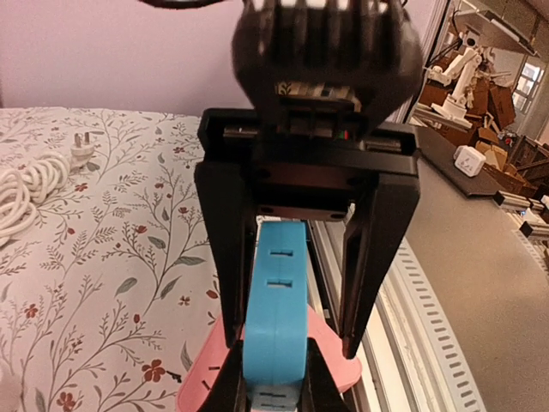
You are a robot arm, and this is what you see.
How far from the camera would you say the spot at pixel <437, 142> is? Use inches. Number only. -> 28.8
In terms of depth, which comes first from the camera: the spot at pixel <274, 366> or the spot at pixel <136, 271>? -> spot at pixel <274, 366>
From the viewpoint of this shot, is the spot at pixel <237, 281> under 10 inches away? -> yes
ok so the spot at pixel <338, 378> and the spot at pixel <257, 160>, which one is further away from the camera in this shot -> spot at pixel <338, 378>
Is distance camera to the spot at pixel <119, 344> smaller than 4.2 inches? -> no
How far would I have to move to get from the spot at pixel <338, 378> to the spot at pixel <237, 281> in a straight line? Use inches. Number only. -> 5.1
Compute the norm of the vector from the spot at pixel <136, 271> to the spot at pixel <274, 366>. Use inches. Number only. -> 8.7
